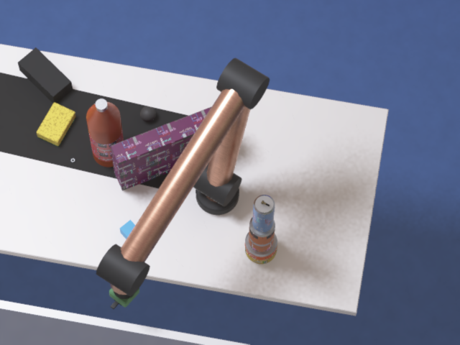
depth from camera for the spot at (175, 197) 3.71 m.
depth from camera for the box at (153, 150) 4.03 m.
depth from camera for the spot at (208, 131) 3.72 m.
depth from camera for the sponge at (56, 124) 4.22 m.
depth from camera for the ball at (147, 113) 4.23 m.
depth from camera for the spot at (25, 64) 4.27 m.
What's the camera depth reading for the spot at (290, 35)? 5.35 m.
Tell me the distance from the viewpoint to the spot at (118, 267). 3.70 m.
